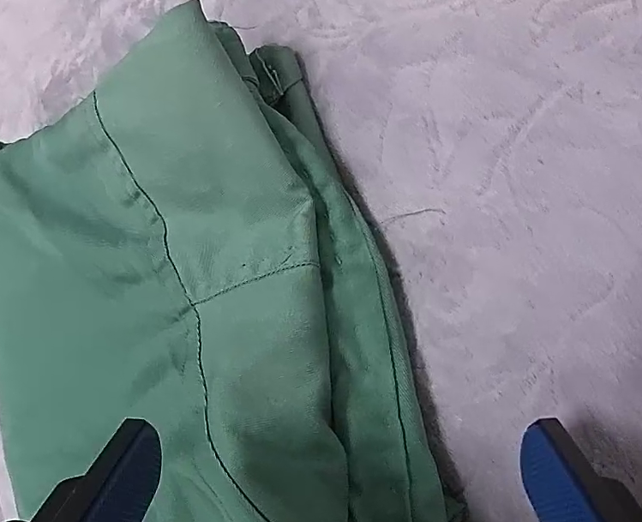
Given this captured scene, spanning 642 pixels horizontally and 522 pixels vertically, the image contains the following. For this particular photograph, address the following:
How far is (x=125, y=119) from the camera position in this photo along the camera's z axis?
0.660ft

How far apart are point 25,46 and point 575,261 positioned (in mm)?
549

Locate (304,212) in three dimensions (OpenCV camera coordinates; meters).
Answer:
(-0.005, -0.016, 0.168)

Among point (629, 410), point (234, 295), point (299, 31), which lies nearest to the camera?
point (629, 410)

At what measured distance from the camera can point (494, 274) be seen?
0.495 ft

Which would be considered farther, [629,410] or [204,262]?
[204,262]

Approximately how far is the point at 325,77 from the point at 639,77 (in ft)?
0.398

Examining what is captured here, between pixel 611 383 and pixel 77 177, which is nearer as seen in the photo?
pixel 611 383

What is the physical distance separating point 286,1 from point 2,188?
0.186 m

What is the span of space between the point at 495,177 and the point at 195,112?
106 mm

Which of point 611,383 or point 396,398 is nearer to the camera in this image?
point 611,383

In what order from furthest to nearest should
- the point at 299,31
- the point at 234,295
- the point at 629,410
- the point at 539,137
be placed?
the point at 299,31 → the point at 234,295 → the point at 539,137 → the point at 629,410

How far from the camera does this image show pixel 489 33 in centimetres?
15.5

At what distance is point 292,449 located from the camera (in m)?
0.146

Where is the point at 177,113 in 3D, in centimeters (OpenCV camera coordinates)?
(-5.3, -5.5, 18.6)

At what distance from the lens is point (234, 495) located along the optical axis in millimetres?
138

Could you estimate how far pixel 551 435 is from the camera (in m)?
0.094

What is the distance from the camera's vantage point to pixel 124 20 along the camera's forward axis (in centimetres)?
30.6

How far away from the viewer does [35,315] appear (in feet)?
0.766

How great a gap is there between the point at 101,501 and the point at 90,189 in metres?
0.170

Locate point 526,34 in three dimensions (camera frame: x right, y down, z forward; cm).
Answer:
(6.4, -7.1, 14.6)

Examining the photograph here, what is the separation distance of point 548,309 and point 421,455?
0.183ft

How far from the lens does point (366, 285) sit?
163mm
